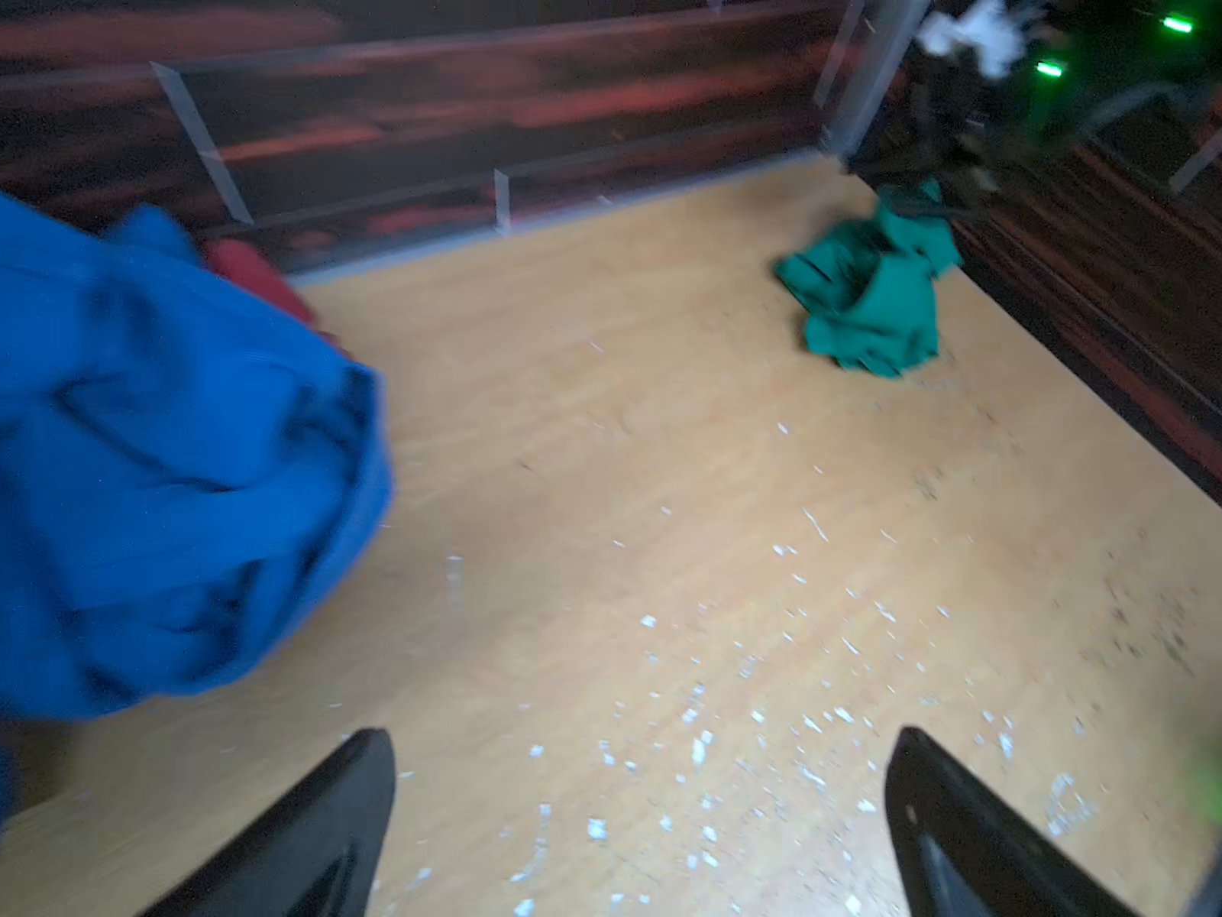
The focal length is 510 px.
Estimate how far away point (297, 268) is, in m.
0.463
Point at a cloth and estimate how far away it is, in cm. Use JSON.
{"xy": [863, 275], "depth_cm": 51.7}
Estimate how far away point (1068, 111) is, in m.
0.331
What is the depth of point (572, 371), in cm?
46.1
